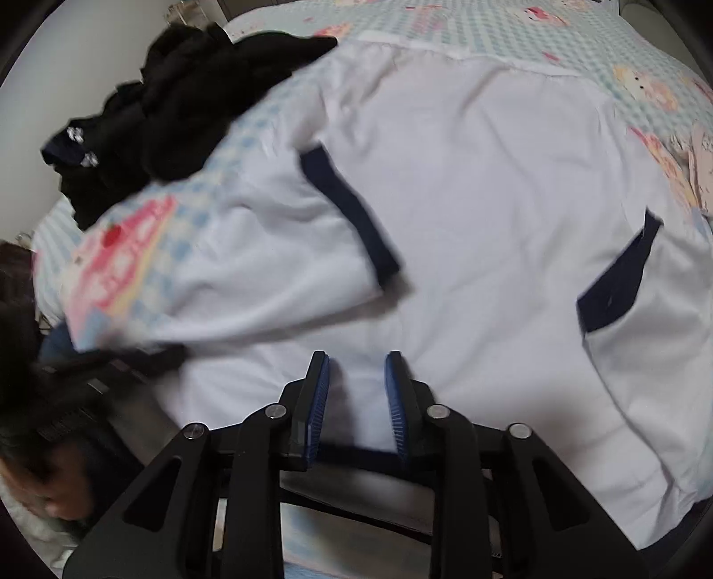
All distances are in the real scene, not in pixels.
Input: how far away is the spot at pixel (319, 85) from the spot at pixel (576, 390)
Output: 0.336 m
Input: ok so the spot at pixel (183, 430) and the spot at pixel (319, 85), which one is further away from the camera in this shot
Output: The spot at pixel (319, 85)
Input: Out of the spot at pixel (465, 268) and the spot at pixel (233, 175), which one is the farther away?
Output: The spot at pixel (233, 175)
